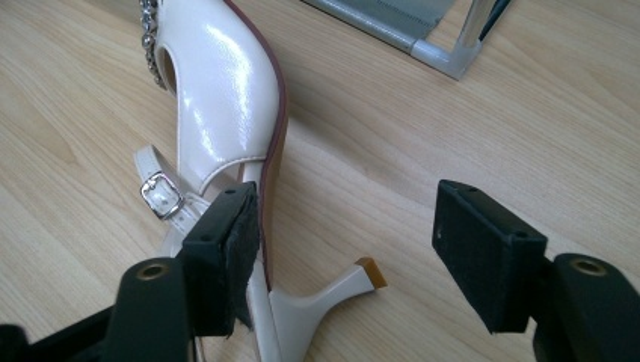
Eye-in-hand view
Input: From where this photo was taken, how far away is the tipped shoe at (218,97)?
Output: around 13.5 centimeters
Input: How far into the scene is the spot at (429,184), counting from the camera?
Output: around 18.9 centimeters
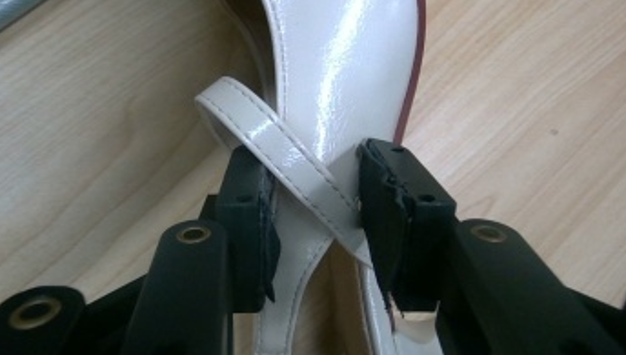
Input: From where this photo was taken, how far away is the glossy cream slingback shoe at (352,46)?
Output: around 11.5 centimeters
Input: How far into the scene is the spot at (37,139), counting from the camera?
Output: around 14.2 centimeters
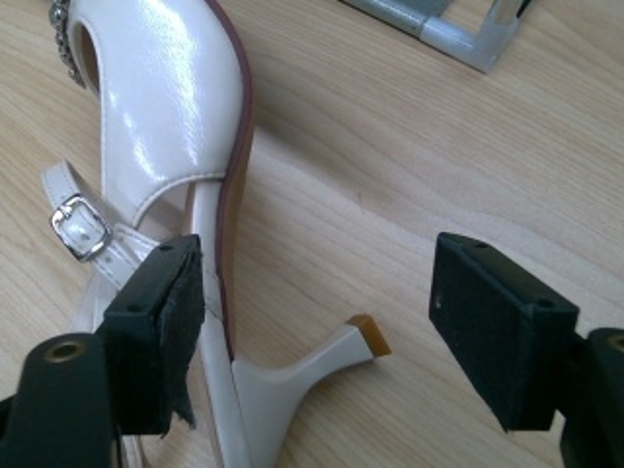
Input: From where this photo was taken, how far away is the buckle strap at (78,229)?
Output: around 10.6 centimeters
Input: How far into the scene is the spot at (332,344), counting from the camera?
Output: around 14.9 centimeters
